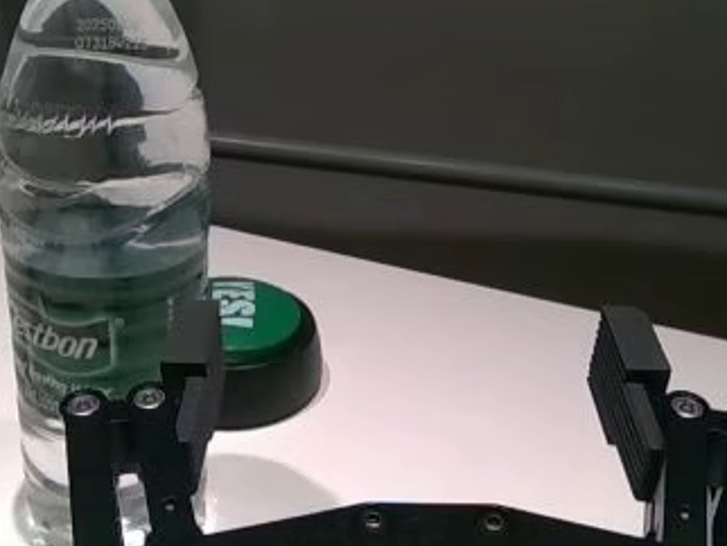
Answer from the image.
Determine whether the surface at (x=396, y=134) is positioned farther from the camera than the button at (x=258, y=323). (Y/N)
Y
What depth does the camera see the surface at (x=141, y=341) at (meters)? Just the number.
0.249
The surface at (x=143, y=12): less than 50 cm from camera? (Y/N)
Y
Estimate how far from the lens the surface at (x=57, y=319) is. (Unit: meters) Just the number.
0.239
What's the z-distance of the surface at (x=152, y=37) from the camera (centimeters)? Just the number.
22.2
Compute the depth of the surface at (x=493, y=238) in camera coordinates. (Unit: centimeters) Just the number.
103.8
